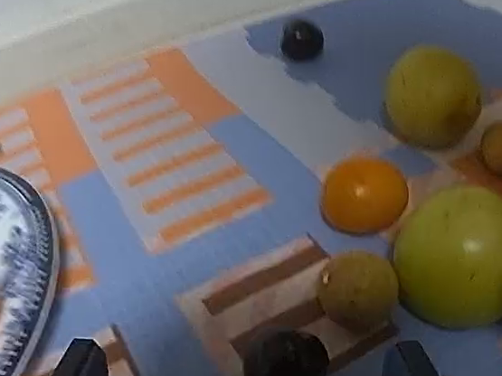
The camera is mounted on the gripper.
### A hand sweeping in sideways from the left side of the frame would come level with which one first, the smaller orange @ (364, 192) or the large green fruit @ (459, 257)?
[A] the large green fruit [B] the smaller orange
B

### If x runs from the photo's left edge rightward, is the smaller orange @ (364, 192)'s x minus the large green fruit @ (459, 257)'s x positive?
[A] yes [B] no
B

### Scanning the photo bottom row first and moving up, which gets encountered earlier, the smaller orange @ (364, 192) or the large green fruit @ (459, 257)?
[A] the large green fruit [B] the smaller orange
A

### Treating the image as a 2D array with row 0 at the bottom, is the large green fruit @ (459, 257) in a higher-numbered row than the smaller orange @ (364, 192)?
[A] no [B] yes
A

